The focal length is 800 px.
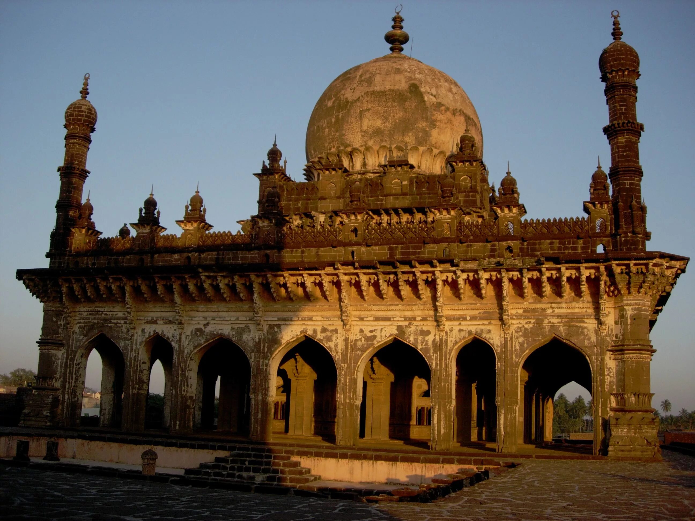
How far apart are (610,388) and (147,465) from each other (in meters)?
9.65

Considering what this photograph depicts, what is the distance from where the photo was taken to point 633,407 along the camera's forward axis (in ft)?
54.1

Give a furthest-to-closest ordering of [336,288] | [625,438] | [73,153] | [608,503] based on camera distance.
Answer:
[73,153]
[336,288]
[625,438]
[608,503]

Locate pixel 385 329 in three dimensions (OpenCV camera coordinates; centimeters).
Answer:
(92, 165, 1902)

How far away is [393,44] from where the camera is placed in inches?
1032

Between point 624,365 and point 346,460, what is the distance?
622 centimetres

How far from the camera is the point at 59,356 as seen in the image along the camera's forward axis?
21969 mm

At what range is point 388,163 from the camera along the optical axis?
2239 centimetres

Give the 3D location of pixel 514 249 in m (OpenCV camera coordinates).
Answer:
(3.79, -0.25, 18.16)

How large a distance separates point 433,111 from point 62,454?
45.2 ft

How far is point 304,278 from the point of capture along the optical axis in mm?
19422

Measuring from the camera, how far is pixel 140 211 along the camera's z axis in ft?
72.2

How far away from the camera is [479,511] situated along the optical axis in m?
8.97

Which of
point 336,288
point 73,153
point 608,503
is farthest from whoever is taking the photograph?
point 73,153

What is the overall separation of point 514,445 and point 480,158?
805 cm

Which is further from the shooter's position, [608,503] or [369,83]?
[369,83]

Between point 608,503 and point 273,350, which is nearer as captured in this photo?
point 608,503

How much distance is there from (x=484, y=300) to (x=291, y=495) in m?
7.26

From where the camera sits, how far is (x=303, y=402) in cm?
2227

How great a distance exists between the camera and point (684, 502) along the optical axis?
9680mm

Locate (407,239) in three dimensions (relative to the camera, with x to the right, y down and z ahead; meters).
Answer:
(1.44, -0.49, 19.20)

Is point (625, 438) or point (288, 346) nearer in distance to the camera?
point (625, 438)

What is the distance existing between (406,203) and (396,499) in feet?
41.3
